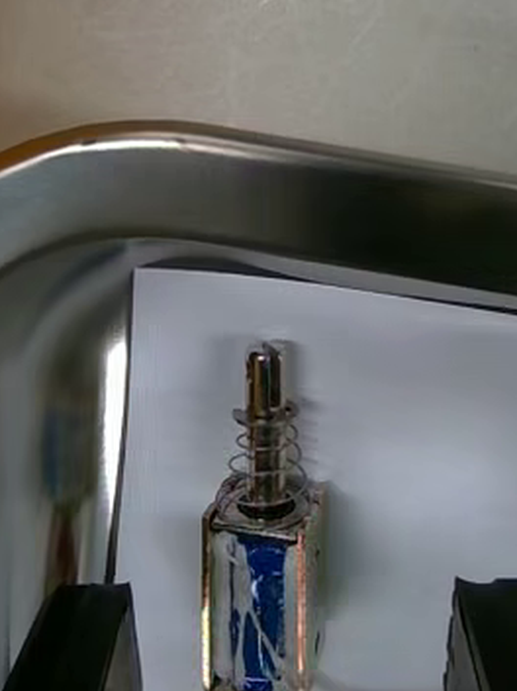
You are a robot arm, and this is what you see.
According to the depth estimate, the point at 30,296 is 0.093 m from the camera.
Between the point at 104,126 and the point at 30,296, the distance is 0.027 m.
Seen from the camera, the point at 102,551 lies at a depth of 0.128 m.
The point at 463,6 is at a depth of 0.093 m.
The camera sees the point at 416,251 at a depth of 0.076 m.
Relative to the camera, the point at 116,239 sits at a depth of 0.079 m.
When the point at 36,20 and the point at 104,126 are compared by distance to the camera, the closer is the point at 104,126.
